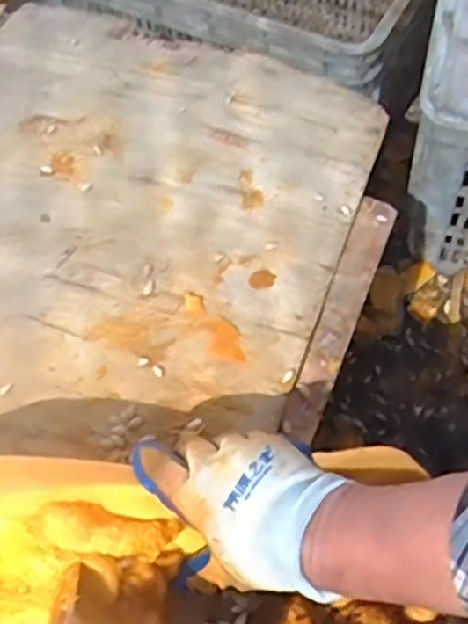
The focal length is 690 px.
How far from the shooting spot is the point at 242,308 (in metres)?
0.616

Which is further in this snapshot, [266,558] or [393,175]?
[393,175]

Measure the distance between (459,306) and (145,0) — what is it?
1.951 feet

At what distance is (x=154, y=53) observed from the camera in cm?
79.5

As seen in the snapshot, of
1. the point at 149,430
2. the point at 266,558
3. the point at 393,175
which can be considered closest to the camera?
the point at 266,558

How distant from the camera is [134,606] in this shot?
0.457 m

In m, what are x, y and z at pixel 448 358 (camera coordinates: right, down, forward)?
(0.284, 0.061, 0.898)

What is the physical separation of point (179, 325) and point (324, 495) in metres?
0.234

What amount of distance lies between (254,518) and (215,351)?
0.195 meters

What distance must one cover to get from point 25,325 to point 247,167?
26.0cm

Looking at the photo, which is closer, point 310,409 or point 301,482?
point 301,482

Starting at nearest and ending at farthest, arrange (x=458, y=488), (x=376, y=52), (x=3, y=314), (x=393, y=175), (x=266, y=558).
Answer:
1. (x=458, y=488)
2. (x=266, y=558)
3. (x=3, y=314)
4. (x=376, y=52)
5. (x=393, y=175)

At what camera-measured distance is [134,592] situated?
457 millimetres

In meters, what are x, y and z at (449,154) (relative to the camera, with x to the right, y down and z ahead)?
(0.247, -0.181, 0.776)

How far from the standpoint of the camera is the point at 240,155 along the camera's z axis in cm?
69.7

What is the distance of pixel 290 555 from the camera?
1.348 ft

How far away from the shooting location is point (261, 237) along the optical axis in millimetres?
647

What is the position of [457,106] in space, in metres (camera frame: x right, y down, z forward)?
(0.237, -0.218, 0.715)

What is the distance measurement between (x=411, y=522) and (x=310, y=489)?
75 millimetres

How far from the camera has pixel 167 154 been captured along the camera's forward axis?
698 millimetres

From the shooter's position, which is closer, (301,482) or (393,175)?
(301,482)

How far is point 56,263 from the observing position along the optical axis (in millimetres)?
644

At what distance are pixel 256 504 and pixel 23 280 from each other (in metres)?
0.328
